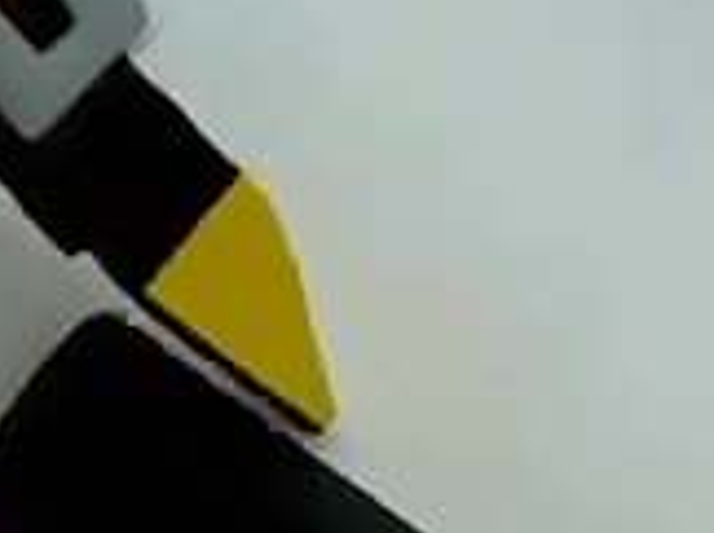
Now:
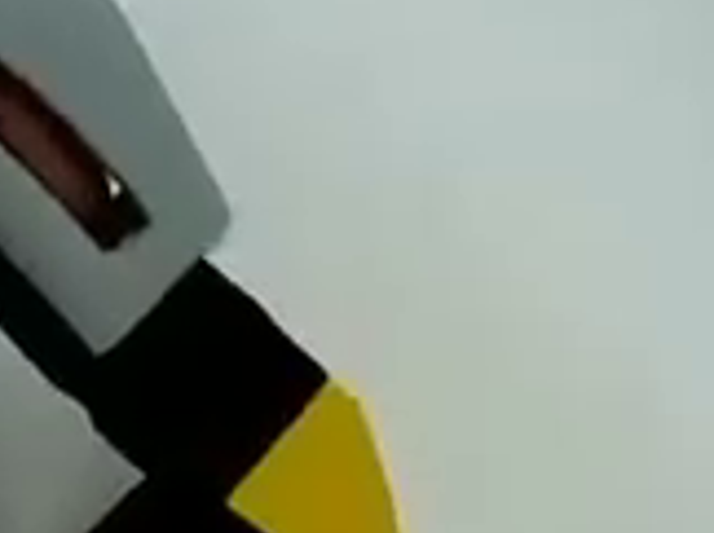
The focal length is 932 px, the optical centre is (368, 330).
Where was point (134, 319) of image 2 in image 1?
[62, 108]
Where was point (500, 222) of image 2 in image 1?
[417, 98]
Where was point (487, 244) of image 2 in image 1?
[404, 117]
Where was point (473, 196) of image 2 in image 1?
[394, 75]
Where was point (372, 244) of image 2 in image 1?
[296, 117]
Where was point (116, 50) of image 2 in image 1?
out of view
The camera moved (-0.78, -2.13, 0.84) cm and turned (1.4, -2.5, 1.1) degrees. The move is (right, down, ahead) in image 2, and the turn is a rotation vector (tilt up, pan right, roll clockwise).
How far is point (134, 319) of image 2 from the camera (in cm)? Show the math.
Match in image 1: (62, 108)
Lens distortion: too large to triangulate
Estimated depth ≈ 9.6 cm
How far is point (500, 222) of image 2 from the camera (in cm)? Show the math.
Match in image 1: (417, 98)
Lens distortion: small
With the camera's turn undone = (417, 98) rotated by (-1.4, 2.5, -1.1) degrees = (453, 120)
Parallax in y = 120 − 222 = -102 px
Pixels from centre = 120 − 330 = -210 px
Depth = (focal length × move down − pixels from centre × move ahead) / parallax = (932 × (-2.13) − (-210) × 0.84) / (-102) = (-1985.16 − (-176.4)) / (-102) = -1808.76 / (-102) = 17.7 cm
